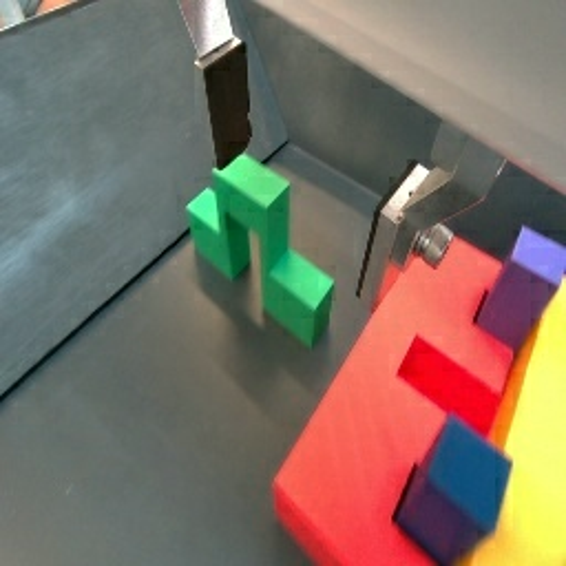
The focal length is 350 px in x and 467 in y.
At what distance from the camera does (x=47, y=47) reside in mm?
338

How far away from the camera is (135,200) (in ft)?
1.194

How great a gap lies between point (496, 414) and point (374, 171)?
0.824 ft

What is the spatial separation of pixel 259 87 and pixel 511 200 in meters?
0.314

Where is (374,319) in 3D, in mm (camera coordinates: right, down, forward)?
(76, 21, 267)

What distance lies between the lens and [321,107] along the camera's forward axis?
43.4 centimetres

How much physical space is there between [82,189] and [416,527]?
352 millimetres

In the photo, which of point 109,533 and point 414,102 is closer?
point 109,533

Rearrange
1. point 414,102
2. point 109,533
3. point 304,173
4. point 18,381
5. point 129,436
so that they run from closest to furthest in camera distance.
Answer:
point 109,533
point 129,436
point 18,381
point 414,102
point 304,173

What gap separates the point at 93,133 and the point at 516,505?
408 millimetres

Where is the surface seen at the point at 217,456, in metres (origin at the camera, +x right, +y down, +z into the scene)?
(-0.046, 0.102, 0.269)

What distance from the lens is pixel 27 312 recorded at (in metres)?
0.306

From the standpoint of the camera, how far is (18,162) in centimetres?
31.5

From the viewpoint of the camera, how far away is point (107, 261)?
1.126 ft

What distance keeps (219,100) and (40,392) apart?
266mm

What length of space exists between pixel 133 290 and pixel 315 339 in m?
0.189

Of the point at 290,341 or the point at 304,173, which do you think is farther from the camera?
the point at 304,173

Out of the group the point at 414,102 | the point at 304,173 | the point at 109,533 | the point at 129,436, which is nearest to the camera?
the point at 109,533

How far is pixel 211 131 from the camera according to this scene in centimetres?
15.8

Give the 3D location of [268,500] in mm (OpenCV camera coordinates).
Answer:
(-6, 120, 252)

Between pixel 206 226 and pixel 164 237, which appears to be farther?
pixel 164 237

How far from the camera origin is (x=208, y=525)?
0.244m

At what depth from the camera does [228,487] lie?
10.13 inches
